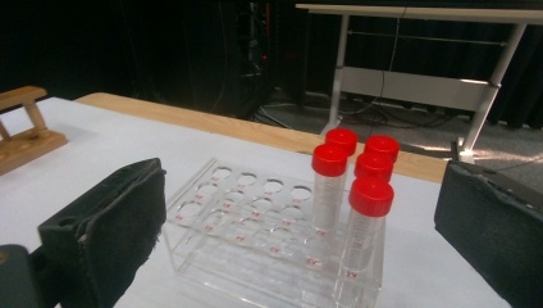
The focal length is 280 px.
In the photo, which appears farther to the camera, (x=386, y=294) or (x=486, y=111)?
(x=486, y=111)

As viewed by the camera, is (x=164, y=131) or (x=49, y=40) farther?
(x=49, y=40)

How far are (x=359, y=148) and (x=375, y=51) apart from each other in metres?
1.56

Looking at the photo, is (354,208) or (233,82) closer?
(354,208)

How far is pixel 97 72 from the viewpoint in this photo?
1404 millimetres

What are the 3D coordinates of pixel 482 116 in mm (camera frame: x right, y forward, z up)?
(1049, 1371, 184)

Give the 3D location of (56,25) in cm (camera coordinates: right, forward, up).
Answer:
(-91.4, 118.0, 54.7)

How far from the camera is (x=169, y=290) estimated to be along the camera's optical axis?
22.6 cm

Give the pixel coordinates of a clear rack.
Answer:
[256,225]

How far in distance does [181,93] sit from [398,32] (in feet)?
4.40

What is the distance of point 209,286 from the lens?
0.23 meters

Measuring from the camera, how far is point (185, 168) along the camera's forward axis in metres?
0.37

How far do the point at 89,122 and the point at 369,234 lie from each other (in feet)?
1.67

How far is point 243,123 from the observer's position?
0.53m

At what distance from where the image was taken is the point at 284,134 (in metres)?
0.49

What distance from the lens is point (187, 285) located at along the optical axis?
230 mm

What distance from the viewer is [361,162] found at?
0.16 m
